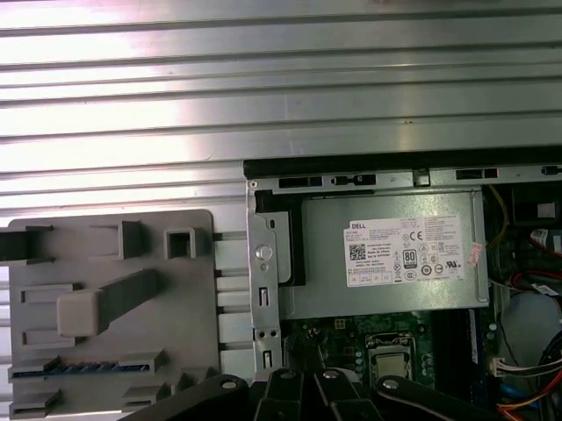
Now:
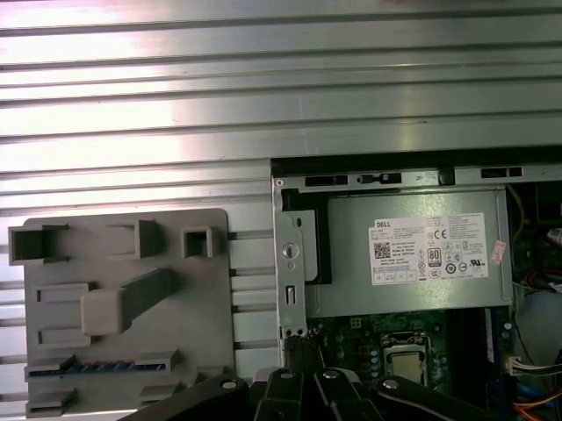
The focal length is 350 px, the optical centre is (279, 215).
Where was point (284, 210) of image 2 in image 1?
[258, 211]
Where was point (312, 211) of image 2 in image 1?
[285, 213]
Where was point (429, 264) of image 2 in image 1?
[405, 266]
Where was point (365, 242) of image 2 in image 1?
[341, 244]
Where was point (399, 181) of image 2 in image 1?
[373, 182]
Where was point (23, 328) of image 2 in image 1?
[8, 329]
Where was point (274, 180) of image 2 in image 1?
[248, 181]
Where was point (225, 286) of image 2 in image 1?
[210, 287]
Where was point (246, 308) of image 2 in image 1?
[230, 309]
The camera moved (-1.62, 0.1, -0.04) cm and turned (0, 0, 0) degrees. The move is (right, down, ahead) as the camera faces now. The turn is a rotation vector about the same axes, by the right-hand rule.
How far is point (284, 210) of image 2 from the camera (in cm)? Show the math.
Match in image 1: (258, 211)
Lens distortion: small
Corrected for the turn = (258, 211) rotated by (0, 0, 0) degrees = (258, 211)
Shift in x = 258 - 284 = -26 px
Pixels from centre = 258 - 279 = -21 px
Depth = (focal length * move right - pixels from centre * move ahead) / shift = (350 * (-1.62) - (-21) * (-0.04)) / (-26) = (-567 - 0.84) / (-26) = -567.84 / (-26) = 21.8 cm
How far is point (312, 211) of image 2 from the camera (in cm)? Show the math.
Match in image 1: (285, 213)
Lens distortion: small
Corrected for the turn = (285, 213) rotated by (0, 0, 0) degrees = (285, 213)
Shift in x = 285 - 312 = -27 px
Pixels from centre = 285 - 279 = 6 px
Depth = (focal length * move right - pixels from centre * move ahead) / shift = (350 * (-1.62) - 6 * (-0.04)) / (-27) = (-567 - (-0.24)) / (-27) = -566.76 / (-27) = 21.0 cm
